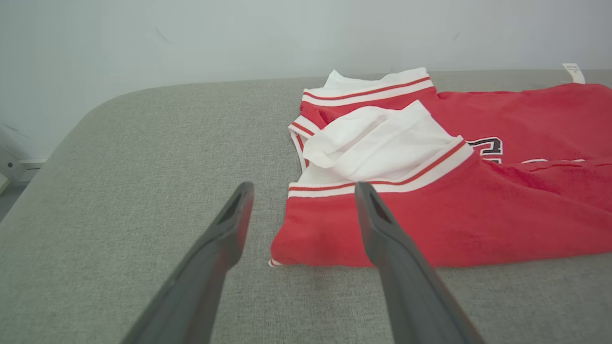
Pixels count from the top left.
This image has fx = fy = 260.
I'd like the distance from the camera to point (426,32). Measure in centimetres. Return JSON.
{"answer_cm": 49.1}

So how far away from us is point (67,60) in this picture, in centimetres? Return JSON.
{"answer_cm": 46.5}

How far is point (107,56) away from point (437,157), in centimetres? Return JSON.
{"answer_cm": 59.6}

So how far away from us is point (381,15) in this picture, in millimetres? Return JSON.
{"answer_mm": 461}

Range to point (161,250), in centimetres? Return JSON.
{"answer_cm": 18.9}

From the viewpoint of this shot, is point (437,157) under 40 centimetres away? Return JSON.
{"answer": true}

